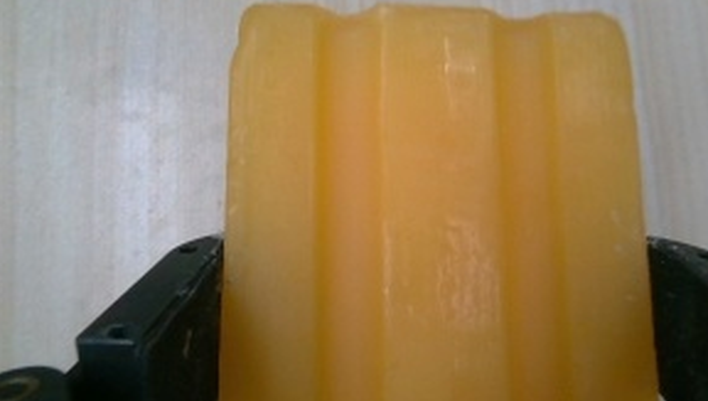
[request] Based on this photo, what's the distance between point (x=102, y=289) and the orange block at (x=436, y=234) in m?
[reply] About 0.133 meters.
[request] What's the difference between how far point (x=151, y=3) is and how far point (x=463, y=222) is from the camera in m?
[reply] About 0.110 meters.
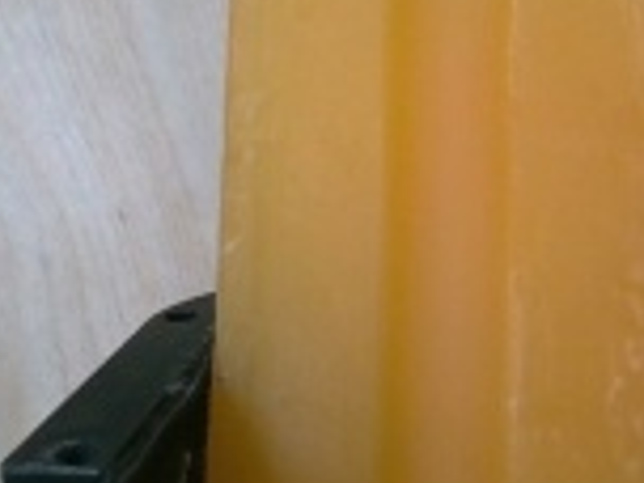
[request] Based on this photo, what's the distance between point (x=527, y=6) and the yellow soap bar at (x=612, y=341) in m?
[reply] About 0.029 meters.
[request] What's the difference between how far point (x=167, y=57) is and how far the yellow soap bar at (x=612, y=341) is from the camera in m?
[reply] About 0.093 meters.
